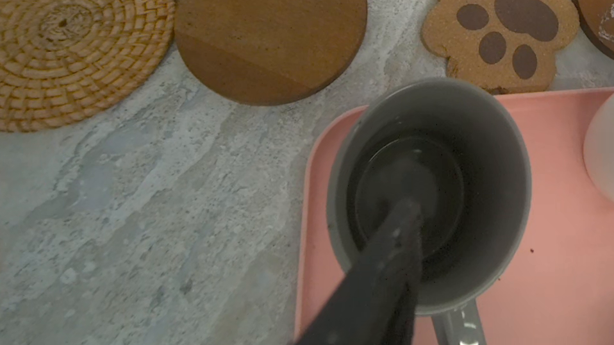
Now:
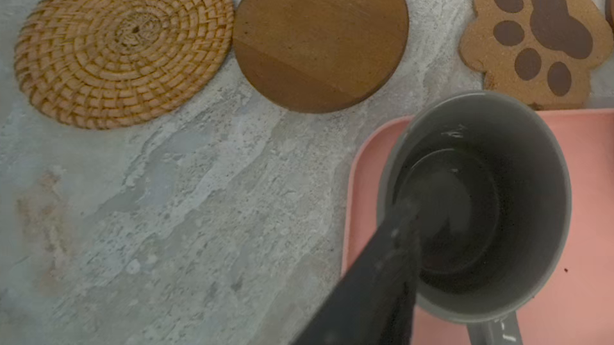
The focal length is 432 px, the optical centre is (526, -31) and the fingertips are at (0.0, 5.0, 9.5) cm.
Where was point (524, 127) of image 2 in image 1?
[483, 113]
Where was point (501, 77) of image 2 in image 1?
[465, 62]
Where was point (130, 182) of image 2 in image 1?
[62, 187]
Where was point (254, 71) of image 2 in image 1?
[199, 64]
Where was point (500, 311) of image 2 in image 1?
[462, 299]
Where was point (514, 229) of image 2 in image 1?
[475, 213]
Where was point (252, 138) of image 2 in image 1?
[199, 134]
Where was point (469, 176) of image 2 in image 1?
[434, 163]
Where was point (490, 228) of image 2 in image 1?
[455, 213]
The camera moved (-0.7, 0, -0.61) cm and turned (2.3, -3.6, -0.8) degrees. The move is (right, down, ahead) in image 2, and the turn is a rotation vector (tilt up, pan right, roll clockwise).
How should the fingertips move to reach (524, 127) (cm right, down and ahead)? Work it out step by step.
Match in image 1: (483, 113)
Lens distortion: small
With the camera's turn undone = (483, 113) rotated by (-2.3, 3.6, 0.8) degrees = (508, 131)
Shift in x = 508 - 524 = -16 px
Pixels from centre = 508 - 526 = -18 px
Depth = (focal length * move right - pixels from centre * move ahead) / shift = (432 * (-0.7) - (-18) * (-0.61)) / (-16) = (-302.4 - 10.98) / (-16) = -313.38 / (-16) = 19.6 cm
Right of the camera ~ -0.1 cm
Down from the camera ~ 6.7 cm
Offset = (right, down, depth) - fingertips = (-0.1, 6.7, 19.6) - (0.0, 5.0, 9.5) = (-0.1, 1.7, 10.1) cm
If I closed now, would that point be between the fingertips? no
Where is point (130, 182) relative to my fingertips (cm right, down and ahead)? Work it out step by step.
Match in image 1: (62, 187)
Lens distortion: small
With the camera's turn undone = (62, 187) rotated by (-2.3, 3.6, 0.8) degrees = (106, 189)
Shift in x = 106 - 130 = -24 px
Pixels from centre = 106 - 526 = -420 px
Depth = (focal length * move right - pixels from centre * move ahead) / shift = (432 * (-0.7) - (-420) * (-0.61)) / (-24) = (-302.4 - 256.2) / (-24) = -558.6 / (-24) = 23.3 cm
Right of the camera ~ -21.4 cm
Down from the camera ~ 10.7 cm
Offset = (right, down, depth) - fingertips = (-21.4, 10.7, 23.3) - (0.0, 5.0, 9.5) = (-21.4, 5.7, 13.8) cm
If I closed now, would that point be between the fingertips? no
